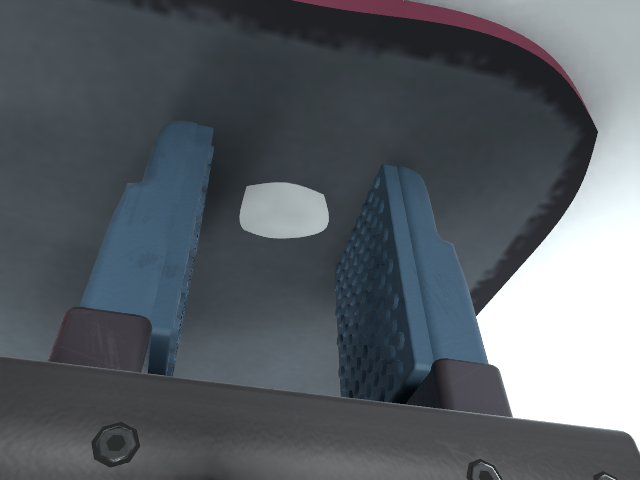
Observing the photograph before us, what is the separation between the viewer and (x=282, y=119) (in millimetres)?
114

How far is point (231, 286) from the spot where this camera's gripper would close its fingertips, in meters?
0.033

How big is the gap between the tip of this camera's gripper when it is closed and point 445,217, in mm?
40

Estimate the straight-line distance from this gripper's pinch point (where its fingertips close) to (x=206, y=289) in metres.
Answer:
0.038

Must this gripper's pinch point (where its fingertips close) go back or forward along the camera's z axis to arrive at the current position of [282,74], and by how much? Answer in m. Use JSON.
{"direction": "back", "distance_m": 0.025}

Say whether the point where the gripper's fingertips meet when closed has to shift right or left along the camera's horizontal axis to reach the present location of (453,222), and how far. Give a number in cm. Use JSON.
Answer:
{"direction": "right", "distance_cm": 4.2}

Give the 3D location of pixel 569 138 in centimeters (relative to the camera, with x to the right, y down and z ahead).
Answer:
(5.3, -2.1, 11.6)

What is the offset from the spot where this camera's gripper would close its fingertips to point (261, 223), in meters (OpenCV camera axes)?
(-0.005, 0.004, 0.001)

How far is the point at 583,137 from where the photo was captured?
0.380 feet

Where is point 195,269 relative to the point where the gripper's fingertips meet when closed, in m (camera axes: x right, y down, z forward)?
(-0.024, 0.015, 0.015)

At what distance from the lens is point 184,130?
10.9cm

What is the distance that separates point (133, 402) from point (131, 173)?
2.87 inches

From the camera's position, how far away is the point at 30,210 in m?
0.130

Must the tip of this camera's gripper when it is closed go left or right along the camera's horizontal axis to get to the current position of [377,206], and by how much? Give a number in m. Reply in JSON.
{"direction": "right", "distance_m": 0.021}

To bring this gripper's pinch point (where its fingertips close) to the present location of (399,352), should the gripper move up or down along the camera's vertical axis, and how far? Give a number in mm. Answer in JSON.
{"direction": "down", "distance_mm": 26}

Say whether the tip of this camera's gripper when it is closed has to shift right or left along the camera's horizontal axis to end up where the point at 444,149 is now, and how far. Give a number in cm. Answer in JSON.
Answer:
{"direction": "right", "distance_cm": 3.6}

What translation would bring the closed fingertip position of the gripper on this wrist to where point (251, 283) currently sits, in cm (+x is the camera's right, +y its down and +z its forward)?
(-1.0, 2.0, 2.0)

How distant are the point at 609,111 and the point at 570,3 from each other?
28 millimetres

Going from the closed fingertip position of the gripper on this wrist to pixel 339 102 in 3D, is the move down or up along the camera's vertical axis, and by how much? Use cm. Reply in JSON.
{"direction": "up", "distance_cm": 2.0}

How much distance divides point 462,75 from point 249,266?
0.072 metres
